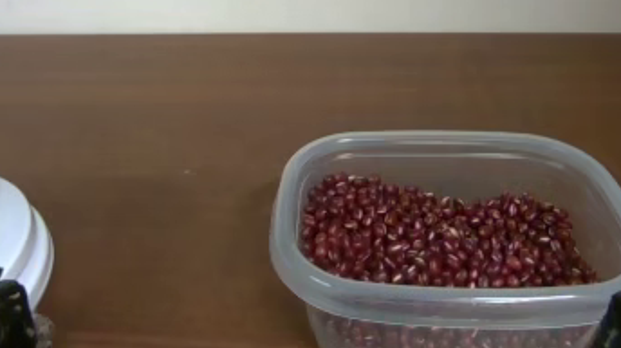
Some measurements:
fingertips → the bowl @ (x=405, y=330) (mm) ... 162
